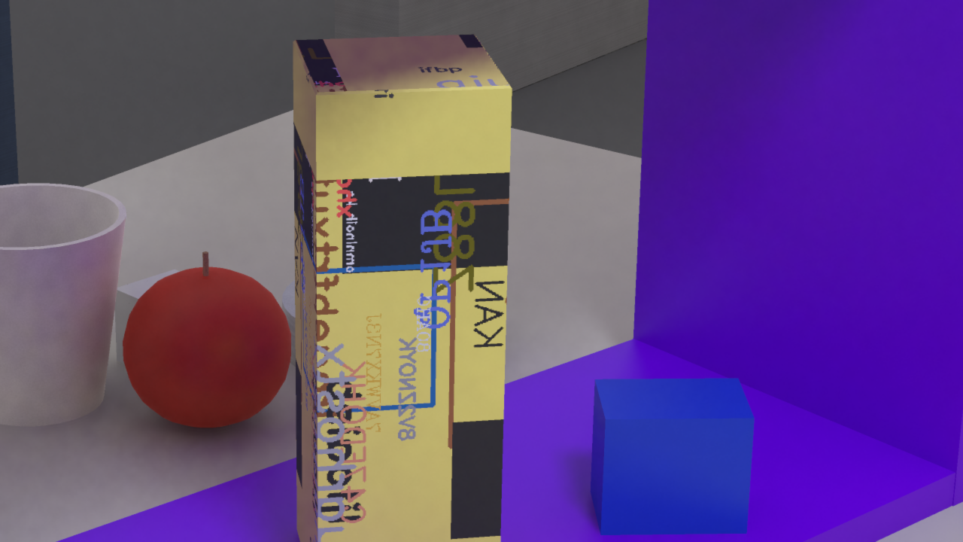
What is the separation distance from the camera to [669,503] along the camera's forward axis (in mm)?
918

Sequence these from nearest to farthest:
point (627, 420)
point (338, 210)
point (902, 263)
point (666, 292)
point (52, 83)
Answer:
point (338, 210)
point (627, 420)
point (902, 263)
point (666, 292)
point (52, 83)

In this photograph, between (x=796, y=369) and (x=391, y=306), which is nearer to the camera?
(x=391, y=306)

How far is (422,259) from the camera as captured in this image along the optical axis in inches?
32.25

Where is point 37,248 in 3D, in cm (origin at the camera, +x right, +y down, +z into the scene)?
(-18.2, -0.9, 99.8)

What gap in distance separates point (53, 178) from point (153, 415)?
253.6cm

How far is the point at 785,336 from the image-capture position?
3.385 feet

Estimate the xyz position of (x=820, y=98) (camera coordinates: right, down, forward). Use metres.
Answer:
(0.137, -0.070, 0.986)

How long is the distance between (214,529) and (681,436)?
179 mm

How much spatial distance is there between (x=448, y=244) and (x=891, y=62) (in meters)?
0.231

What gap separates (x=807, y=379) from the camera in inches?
40.46

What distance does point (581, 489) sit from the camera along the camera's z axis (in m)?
0.957

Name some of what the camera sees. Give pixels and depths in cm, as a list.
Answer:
- block [671, 456]: 91.1 cm

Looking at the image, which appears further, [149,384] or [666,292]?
[666,292]

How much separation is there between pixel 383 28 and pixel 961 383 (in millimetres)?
2771

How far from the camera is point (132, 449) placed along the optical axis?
3.339 ft

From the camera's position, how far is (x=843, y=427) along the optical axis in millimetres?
1017

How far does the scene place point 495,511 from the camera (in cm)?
85.9
